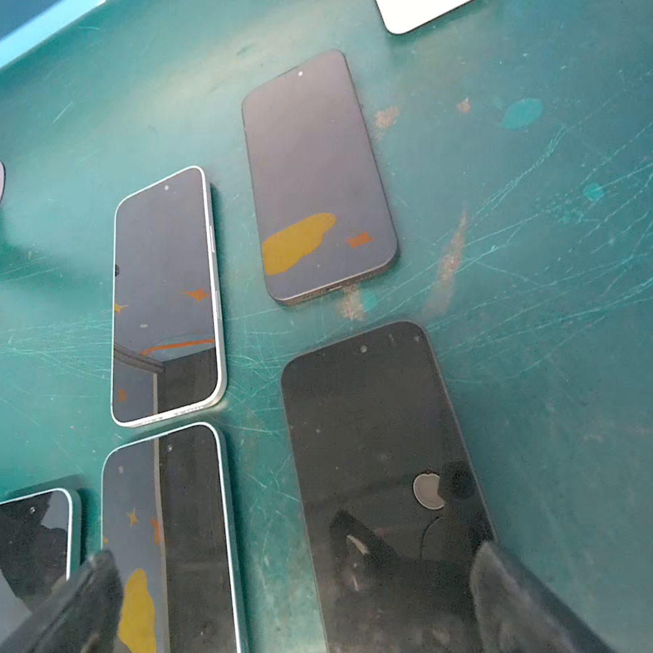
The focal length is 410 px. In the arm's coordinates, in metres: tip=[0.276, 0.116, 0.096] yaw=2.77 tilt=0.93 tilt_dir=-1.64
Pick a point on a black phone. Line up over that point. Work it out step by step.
Black phone: at (393, 505)
Where the gripper would land: (359, 548)
Gap right in the picture: about 0.014 m
Gap up in the picture: about 0.015 m
Picture right, in the arm's axes = (cos(yaw), sin(yaw)) = (cos(2.77), sin(2.77)) = (-0.932, 0.363)
Picture up, in the arm's axes = (-sin(yaw), cos(yaw)) = (-0.363, -0.932)
Move = gap right * picture right + gap up * picture up = 0.014 * (-0.932, 0.363) + 0.015 * (-0.363, -0.932) = (-0.018, -0.009) m
New position = tip + move = (0.276, 0.116) + (-0.018, -0.009) = (0.258, 0.107) m
Length of the move = sqrt((-0.018)^2 + (-0.009)^2) = 0.02012 m
Lined up before the move (within 0.02 m)? 0.02012 >= 0.02, so no
